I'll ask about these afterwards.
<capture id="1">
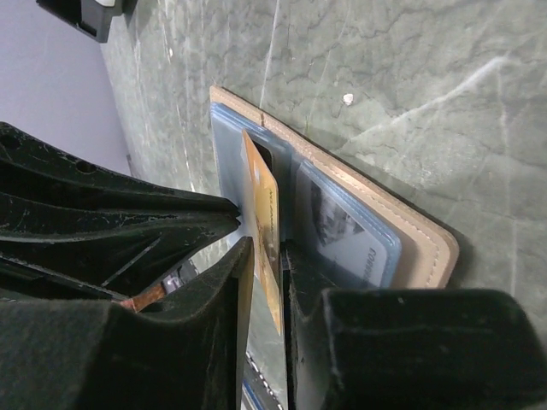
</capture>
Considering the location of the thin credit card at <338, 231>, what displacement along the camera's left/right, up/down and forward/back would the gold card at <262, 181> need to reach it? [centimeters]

right by 2.7, down by 1.8 and back by 1.9

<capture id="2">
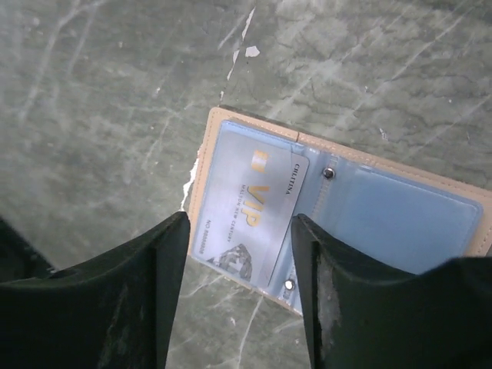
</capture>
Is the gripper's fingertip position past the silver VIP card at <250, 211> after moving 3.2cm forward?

Yes

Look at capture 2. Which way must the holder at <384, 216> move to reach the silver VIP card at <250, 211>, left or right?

left

